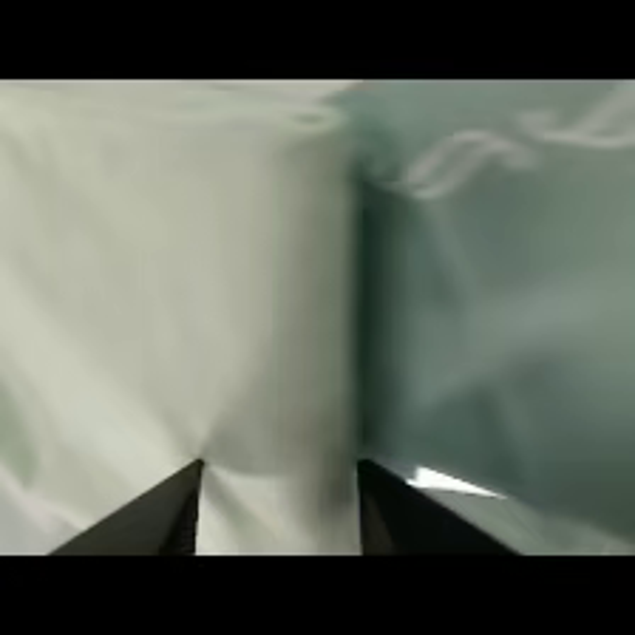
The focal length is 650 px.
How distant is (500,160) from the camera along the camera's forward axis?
0.363 feet

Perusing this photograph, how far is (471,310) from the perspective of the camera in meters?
0.129

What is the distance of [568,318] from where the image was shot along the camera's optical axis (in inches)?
4.53

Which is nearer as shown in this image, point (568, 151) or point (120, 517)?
point (568, 151)

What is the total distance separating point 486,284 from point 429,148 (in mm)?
28

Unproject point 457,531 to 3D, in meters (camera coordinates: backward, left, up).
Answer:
(-0.140, -0.039, -0.038)

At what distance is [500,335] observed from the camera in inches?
4.99

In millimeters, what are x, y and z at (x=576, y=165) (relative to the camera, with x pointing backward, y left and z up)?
(-103, -47, 29)

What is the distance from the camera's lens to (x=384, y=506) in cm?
15.1

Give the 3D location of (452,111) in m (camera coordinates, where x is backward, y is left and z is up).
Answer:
(-0.113, -0.031, 0.042)

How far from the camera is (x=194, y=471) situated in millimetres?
183

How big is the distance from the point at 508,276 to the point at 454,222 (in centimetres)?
1.4

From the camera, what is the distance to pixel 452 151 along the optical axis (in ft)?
0.381

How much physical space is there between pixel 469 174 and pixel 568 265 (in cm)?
2.3

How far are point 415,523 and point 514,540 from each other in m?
0.024

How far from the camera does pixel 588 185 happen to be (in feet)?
0.337

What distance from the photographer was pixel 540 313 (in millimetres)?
118
